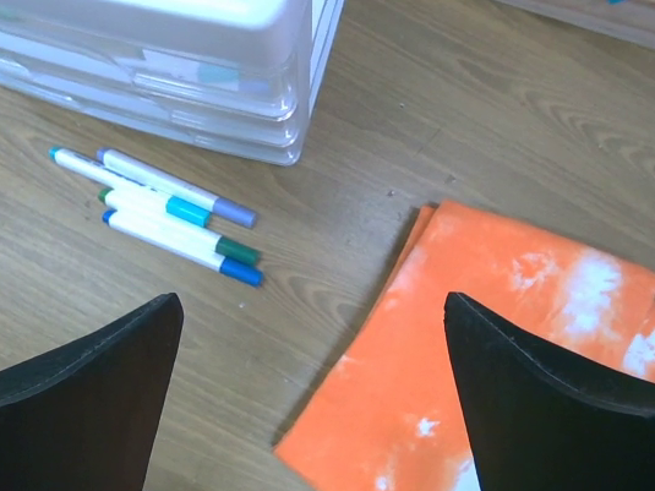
Input: Out of the surface at <647, 299> and the surface at <169, 98>, which is closer in?
Output: surface at <169, 98>
Input: how far is it the surface at <169, 98> to the surface at <345, 344>
(in m) Just the number.
Output: 0.215
Input: Let me know the depth of the surface at <258, 304>. (in m) Just the number.
Output: 0.360
